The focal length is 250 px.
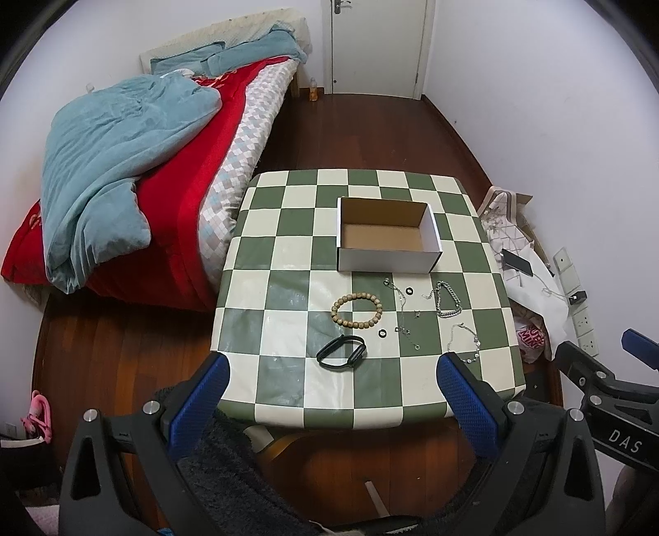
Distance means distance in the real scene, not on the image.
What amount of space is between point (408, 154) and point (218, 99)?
3.638ft

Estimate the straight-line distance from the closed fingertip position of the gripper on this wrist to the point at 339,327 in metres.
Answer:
0.27

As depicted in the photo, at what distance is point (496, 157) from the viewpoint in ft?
3.41

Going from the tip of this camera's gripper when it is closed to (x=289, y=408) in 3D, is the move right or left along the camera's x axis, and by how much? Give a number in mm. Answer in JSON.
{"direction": "left", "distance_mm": 62}

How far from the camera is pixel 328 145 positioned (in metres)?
1.38

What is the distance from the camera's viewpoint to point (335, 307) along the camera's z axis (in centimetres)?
40.8

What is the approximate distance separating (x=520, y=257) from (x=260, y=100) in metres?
1.21

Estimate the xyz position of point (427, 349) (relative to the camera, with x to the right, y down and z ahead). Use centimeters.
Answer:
(15.4, 11.3, 37.6)

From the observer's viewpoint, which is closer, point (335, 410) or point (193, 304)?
point (335, 410)

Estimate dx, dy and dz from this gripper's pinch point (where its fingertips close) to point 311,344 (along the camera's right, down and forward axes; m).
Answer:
(-0.030, 0.066, 0.253)

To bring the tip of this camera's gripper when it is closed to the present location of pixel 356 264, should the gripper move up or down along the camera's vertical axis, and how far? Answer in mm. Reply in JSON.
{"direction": "up", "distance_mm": 61}

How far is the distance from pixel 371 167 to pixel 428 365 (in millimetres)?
1173

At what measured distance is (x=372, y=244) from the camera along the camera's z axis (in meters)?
0.47

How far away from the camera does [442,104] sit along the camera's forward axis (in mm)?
1518

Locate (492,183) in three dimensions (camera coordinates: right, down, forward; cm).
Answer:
(89.3, -53.6, 112.6)

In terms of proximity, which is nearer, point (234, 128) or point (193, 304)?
point (193, 304)

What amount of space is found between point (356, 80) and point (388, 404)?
94.80 inches

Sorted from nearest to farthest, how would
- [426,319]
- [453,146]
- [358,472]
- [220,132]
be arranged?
[426,319] → [358,472] → [220,132] → [453,146]

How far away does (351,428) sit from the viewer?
0.33 m

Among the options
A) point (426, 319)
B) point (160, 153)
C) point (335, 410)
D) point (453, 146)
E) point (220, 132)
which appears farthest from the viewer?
point (453, 146)

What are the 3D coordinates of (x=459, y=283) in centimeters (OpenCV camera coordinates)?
(24.1, 0.7, 43.5)

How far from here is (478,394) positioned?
0.07 metres

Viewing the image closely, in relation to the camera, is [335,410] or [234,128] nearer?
[335,410]

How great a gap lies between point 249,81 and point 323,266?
1177 mm

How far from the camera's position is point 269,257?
1.518 feet

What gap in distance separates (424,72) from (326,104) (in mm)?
984

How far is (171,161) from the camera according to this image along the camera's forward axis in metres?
0.56
